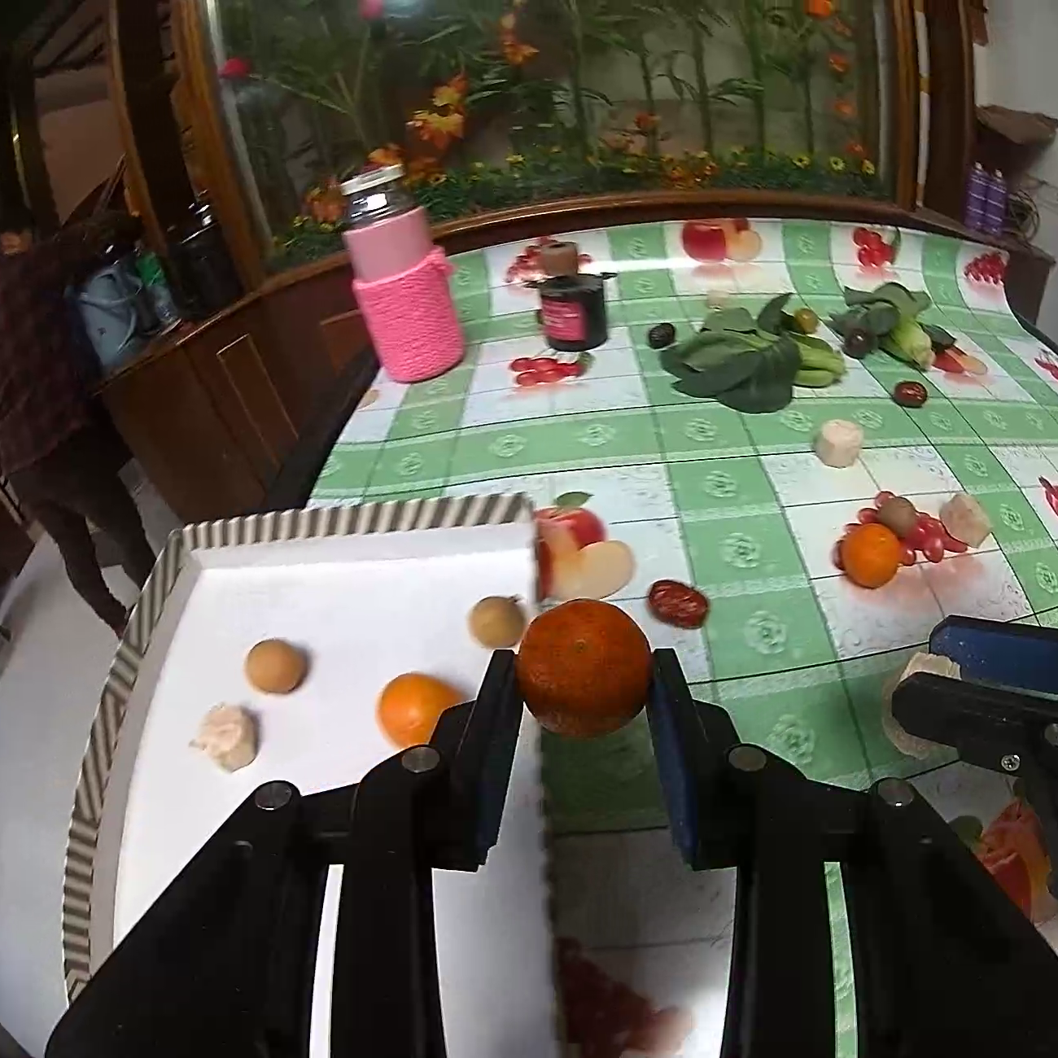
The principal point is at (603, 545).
Input: Find the date in the camera frame (x right, y up, z backward) and report its coordinates in mm.
Output: 40, -30, -212
